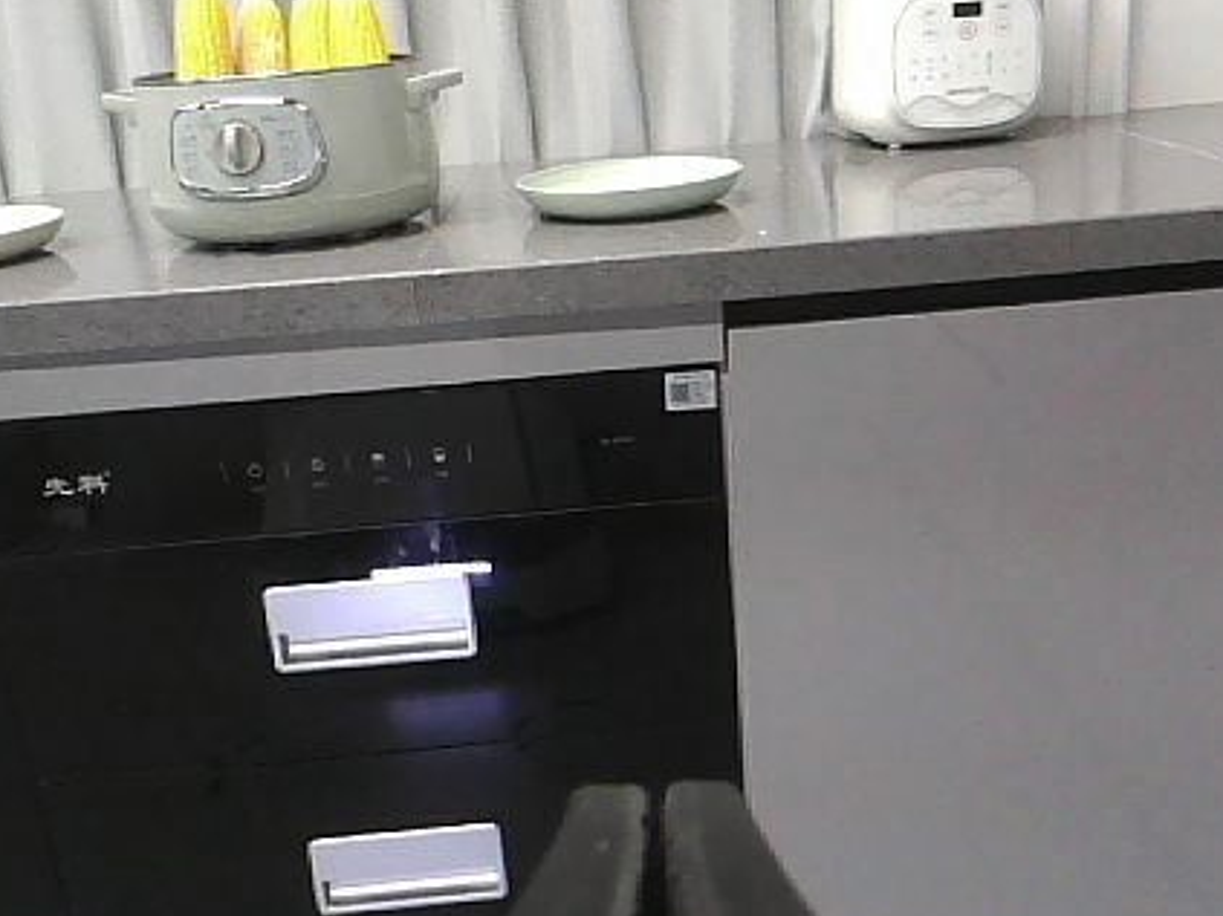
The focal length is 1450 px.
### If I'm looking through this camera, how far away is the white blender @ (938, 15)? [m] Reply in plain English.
The depth is 1.41 m.

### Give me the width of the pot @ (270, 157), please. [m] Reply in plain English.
Around 0.12 m across.

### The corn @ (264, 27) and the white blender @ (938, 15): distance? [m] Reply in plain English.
0.63 m

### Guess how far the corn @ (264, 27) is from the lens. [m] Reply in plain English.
Somewhere near 1.27 m.

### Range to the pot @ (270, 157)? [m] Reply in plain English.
I'd say 1.12 m.

